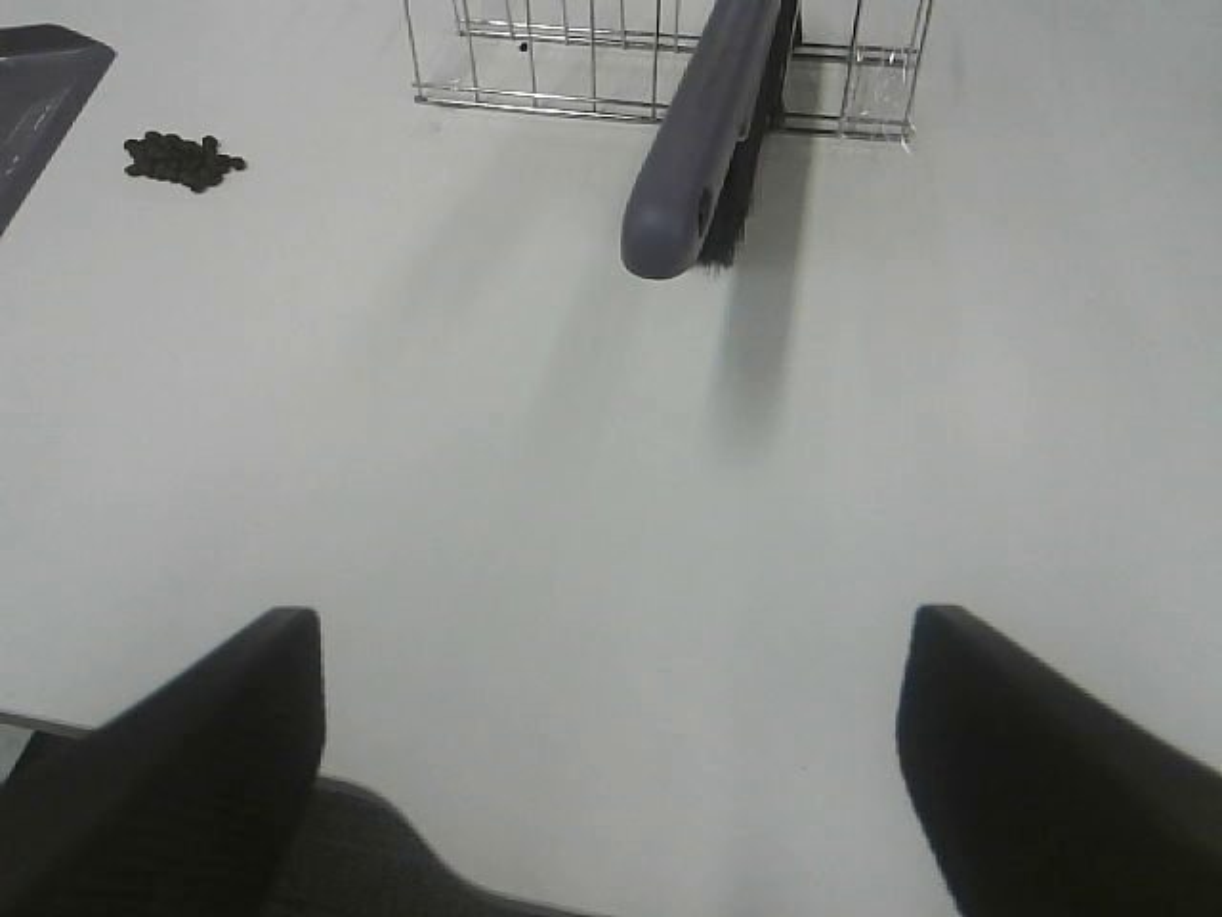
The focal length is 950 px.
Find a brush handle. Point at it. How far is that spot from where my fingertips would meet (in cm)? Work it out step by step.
Where the fingertips would meet: at (612, 673), depth ≈ 12.0 cm
Brush handle: at (680, 180), depth ≈ 32.8 cm
Ahead = object depth − fingertip depth = 32.8 − 12.0 = 20.8 cm
Right of the fingertips ≈ 2.4 cm
Down from the fingertips ≈ -11.5 cm
Straight-line distance = √(ahead² + right² + down²) = √(20.8² + 2.4² + (-11.5)²) = 23.9 cm
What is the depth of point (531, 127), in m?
0.566
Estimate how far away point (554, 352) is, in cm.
45.2
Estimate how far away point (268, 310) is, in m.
0.474
